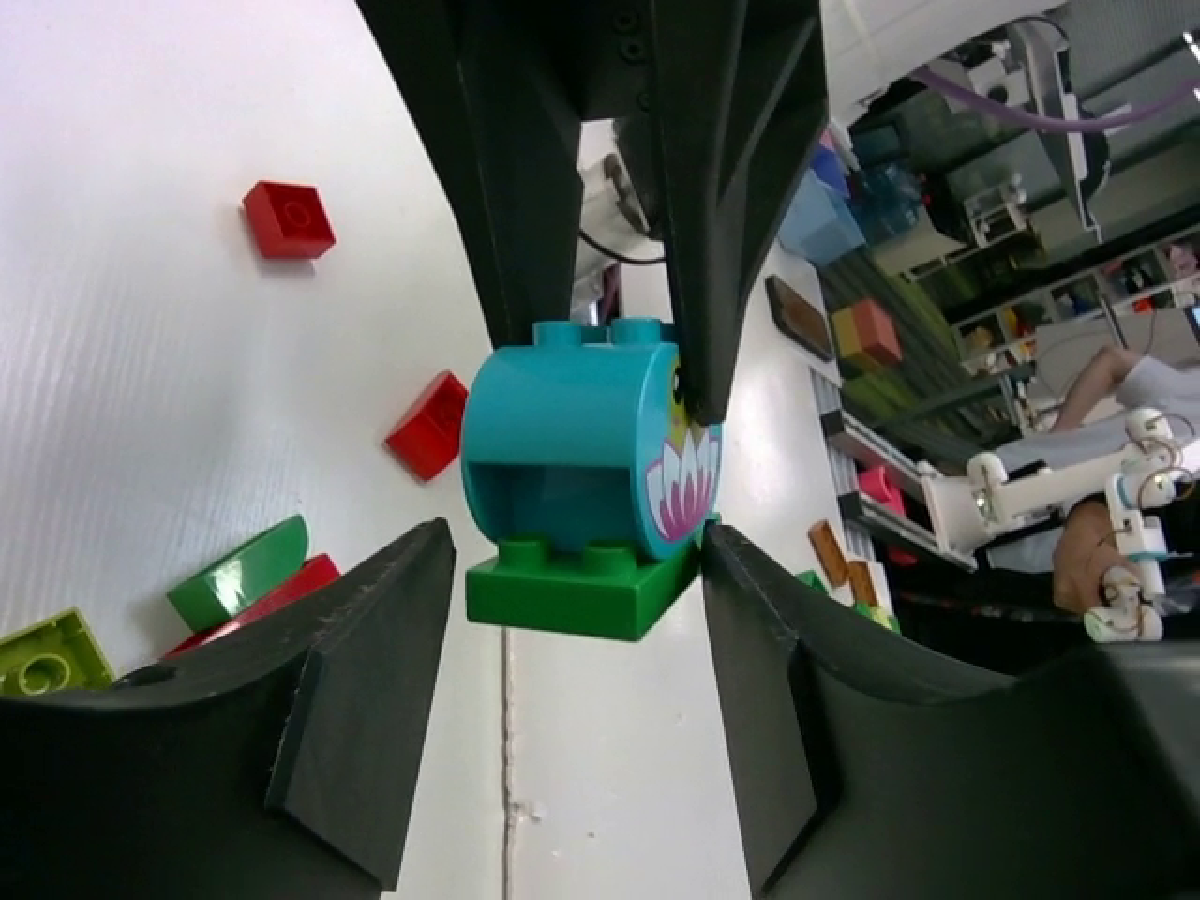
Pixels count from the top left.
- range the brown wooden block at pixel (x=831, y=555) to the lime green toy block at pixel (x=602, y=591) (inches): 27
